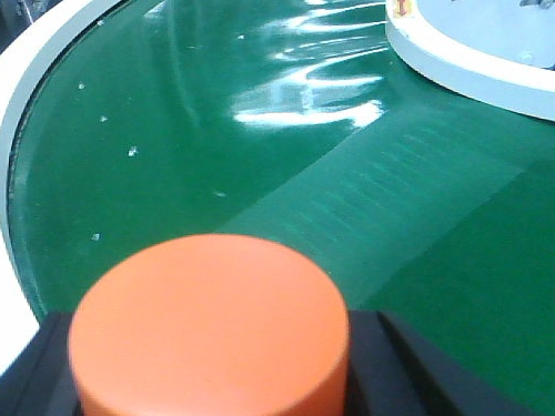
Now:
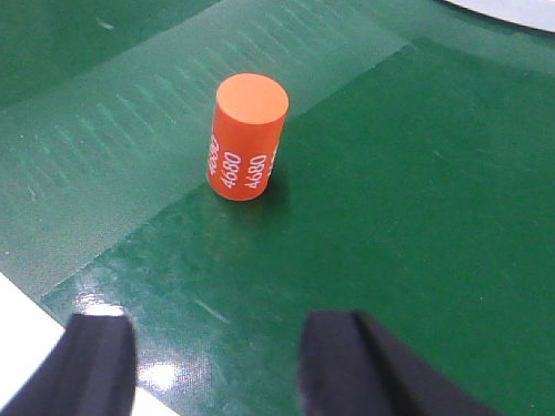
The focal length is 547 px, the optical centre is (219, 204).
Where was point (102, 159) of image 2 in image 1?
hidden
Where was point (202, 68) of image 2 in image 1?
[310, 221]
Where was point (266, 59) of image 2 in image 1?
[373, 205]
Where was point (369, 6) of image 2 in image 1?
[473, 139]
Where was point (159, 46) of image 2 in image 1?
[268, 205]
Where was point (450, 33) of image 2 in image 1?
out of view
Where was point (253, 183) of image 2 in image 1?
hidden
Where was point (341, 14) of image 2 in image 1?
[445, 151]
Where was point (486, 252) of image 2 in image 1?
out of view
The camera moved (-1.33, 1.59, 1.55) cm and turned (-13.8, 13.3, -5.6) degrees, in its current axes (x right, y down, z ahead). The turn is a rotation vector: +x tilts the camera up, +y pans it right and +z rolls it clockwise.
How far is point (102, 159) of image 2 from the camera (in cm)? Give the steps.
In image 1: hidden, so can't triangulate
Depth by eye ~ 39.0 cm
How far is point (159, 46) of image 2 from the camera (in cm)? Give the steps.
In image 1: (268, 205)
Lens distortion: small
With the camera's turn undone = (268, 205) rotated by (13.8, -13.3, 5.6) degrees = (146, 69)
Parallax in y = 69 - 46 = 23 px
Pixels from centre = 69 - 204 = -135 px
Depth = (focal length * move down - pixels from centre * move ahead) / parallax = (547 * 1.59 - (-135) * 1.55) / 23 = (869.73 - (-209.25)) / 23 = 1078.98 / 23 = 46.9 cm
